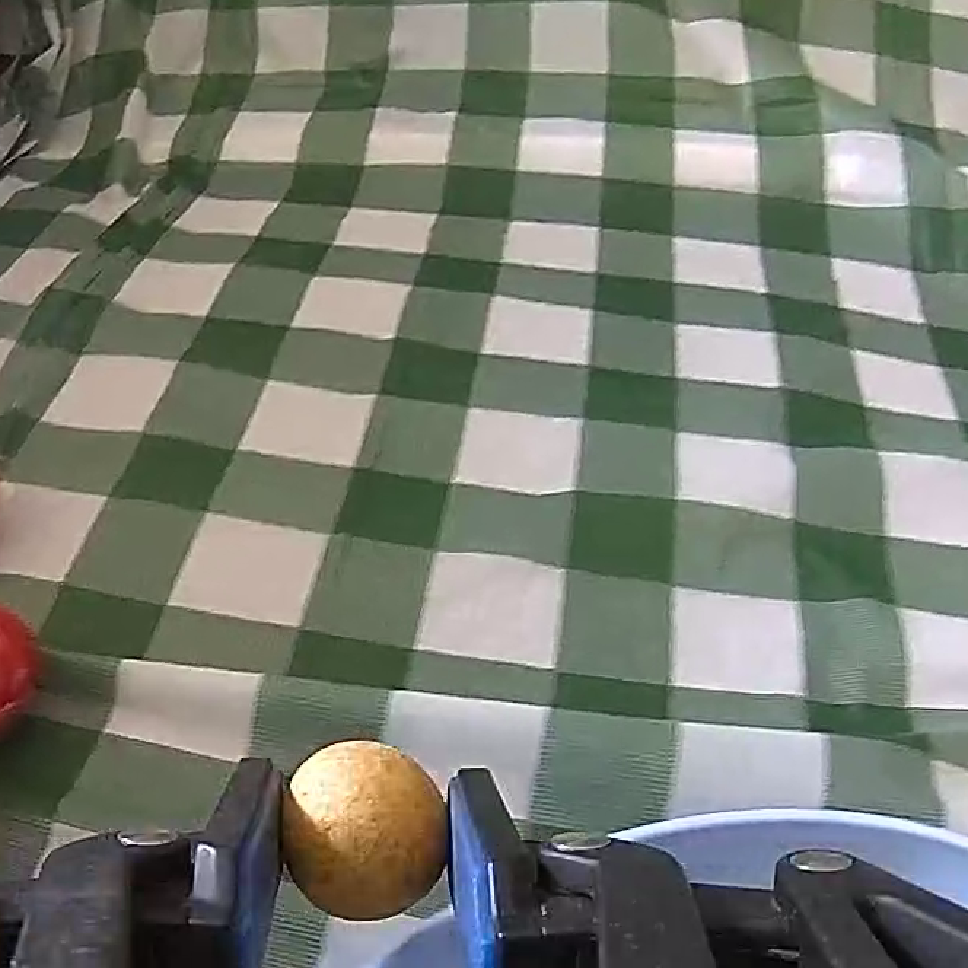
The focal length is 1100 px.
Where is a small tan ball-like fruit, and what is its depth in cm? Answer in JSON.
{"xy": [365, 830], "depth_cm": 12.1}
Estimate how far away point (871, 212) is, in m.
0.384
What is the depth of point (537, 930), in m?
0.094
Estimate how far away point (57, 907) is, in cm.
8.4
